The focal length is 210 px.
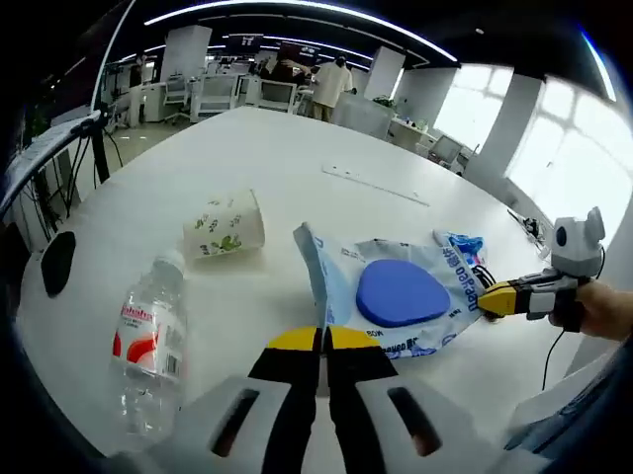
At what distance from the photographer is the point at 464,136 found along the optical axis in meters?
2.735

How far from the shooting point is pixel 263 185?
0.346 meters

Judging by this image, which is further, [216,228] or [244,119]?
[244,119]

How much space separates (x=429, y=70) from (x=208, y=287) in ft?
21.025

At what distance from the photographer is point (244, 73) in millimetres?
2292

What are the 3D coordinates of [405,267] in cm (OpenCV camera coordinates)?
(7.9, 3.1, 19.0)

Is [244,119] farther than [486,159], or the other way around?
[486,159]

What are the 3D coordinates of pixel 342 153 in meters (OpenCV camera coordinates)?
(0.056, -0.239, 0.582)

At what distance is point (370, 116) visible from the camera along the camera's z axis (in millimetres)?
1418

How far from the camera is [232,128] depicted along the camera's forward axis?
53.8 centimetres

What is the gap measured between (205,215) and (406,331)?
7.95 inches

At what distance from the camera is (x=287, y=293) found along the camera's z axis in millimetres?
209

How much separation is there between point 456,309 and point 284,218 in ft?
0.820

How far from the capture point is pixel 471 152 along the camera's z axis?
2531 millimetres

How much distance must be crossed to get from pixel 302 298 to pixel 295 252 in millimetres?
65

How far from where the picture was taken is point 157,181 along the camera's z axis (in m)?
0.277

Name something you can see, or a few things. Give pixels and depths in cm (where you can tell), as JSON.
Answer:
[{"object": "clear water bottle", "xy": [148, 346]}, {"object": "white table", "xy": [297, 158], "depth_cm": 46.7}, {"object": "printed plastic bag", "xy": [435, 259], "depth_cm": 22.2}, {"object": "thin pale strip", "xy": [376, 185], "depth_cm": 47.5}, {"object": "tipped-over paper cup", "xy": [225, 225], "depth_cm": 18.1}]

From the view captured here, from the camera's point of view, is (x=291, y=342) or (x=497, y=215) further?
(x=497, y=215)
